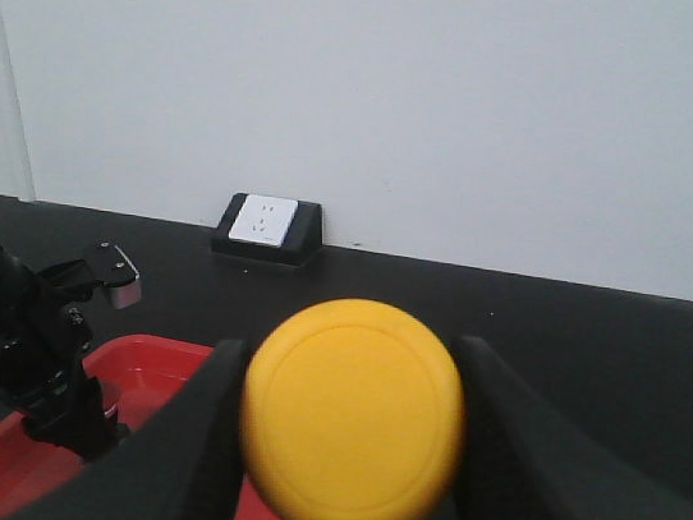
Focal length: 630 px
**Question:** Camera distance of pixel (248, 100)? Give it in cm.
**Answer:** approx. 94.2cm

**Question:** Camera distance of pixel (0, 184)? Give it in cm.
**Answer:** approx. 119.3cm

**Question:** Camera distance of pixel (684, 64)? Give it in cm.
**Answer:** approx. 73.0cm

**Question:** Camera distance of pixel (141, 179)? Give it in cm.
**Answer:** approx. 107.5cm

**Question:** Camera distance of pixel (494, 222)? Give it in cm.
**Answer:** approx. 89.1cm

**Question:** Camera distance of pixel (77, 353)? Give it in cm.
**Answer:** approx. 46.2cm

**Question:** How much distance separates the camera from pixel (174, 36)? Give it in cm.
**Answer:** approx. 94.0cm

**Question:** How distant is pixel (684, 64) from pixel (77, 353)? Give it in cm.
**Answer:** approx. 70.7cm

